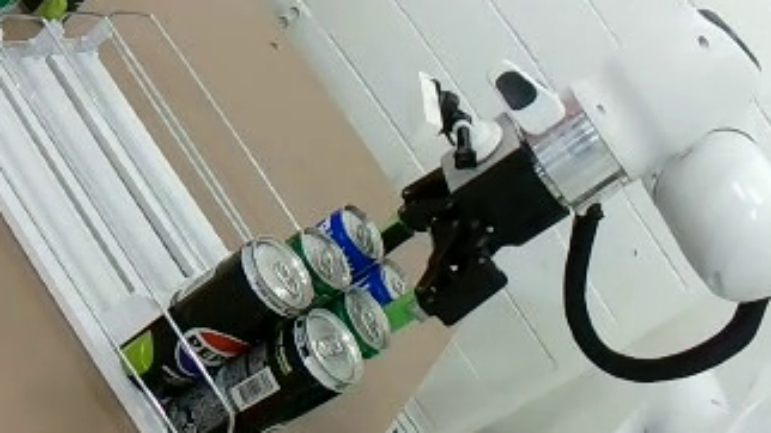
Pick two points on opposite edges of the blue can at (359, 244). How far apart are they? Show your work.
Actual size ≈ 5.0 cm
Edge pixels: (334, 213), (374, 263)
Size in pixels = sqrt((374 - 334)^2 + (263 - 213)^2) = 64 px
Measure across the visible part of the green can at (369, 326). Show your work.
Actual size ≈ 4.9 cm
Edge pixels: (345, 292), (385, 349)
Size in pixels = sqrt((385 - 345)^2 + (349 - 292)^2) = 70 px
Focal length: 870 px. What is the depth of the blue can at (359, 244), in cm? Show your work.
Distance from the camera = focal length * actual size / size in pixels = 870 * 5.0 / 64 = 68.0 cm
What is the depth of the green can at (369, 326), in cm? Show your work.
Distance from the camera = focal length * actual size / size in pixels = 870 * 4.9 / 70 = 60.9 cm
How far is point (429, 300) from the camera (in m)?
0.634
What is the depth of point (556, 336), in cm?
210.1
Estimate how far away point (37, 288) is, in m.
0.578
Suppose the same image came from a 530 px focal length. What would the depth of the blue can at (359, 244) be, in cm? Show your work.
Distance from the camera = focal length * actual size / size in pixels = 530 * 5.0 / 64 = 41.4 cm
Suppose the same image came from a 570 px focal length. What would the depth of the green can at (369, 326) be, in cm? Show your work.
Distance from the camera = focal length * actual size / size in pixels = 570 * 4.9 / 70 = 39.9 cm
